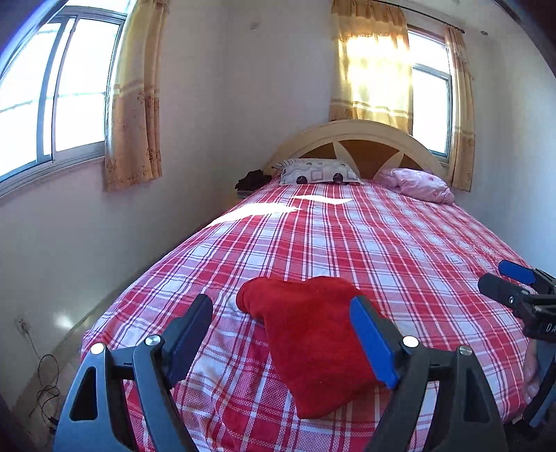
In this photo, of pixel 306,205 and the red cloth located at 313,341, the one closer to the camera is the red cloth located at 313,341.
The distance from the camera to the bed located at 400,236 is 0.695 meters.
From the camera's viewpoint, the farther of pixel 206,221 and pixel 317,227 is pixel 206,221.
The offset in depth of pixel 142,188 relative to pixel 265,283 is 0.776 meters.
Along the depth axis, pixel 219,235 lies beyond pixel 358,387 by 0.464 meters.
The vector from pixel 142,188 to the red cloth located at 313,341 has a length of 1.356 meters.
